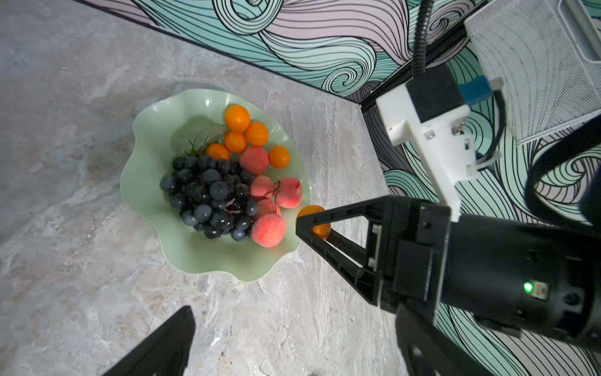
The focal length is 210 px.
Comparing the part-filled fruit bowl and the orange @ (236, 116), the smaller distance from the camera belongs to the part-filled fruit bowl.
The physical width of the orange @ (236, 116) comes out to 3.3 cm.
